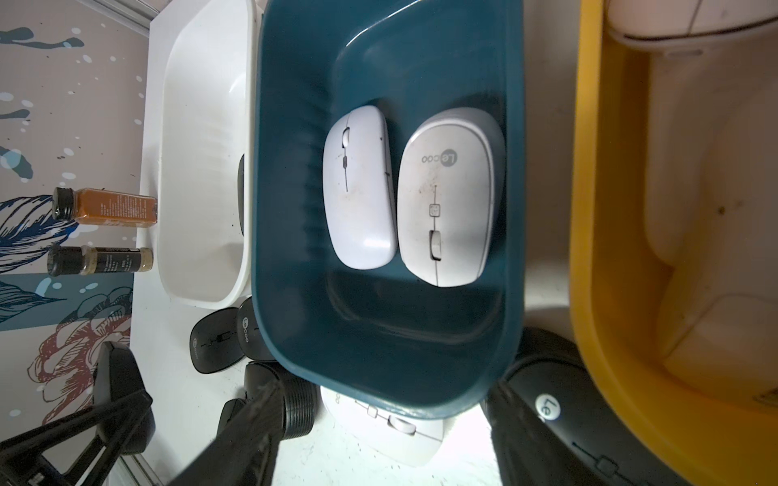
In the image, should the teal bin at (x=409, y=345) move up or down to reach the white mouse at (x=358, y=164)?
up
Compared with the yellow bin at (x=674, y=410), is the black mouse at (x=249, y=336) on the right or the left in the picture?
left
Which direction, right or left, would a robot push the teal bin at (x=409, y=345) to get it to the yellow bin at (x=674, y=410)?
right
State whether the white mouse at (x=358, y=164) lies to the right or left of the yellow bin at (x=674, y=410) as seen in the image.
left
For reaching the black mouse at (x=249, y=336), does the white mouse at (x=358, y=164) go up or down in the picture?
down
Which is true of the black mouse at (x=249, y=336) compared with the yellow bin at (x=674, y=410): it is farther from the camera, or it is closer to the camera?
farther
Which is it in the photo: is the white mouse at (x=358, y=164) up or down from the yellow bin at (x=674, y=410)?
up
